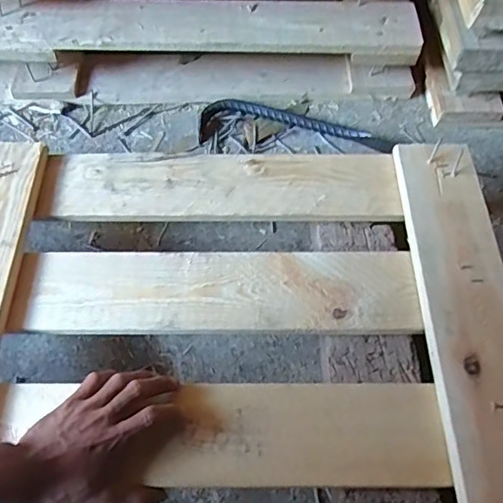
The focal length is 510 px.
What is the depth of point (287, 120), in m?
0.80
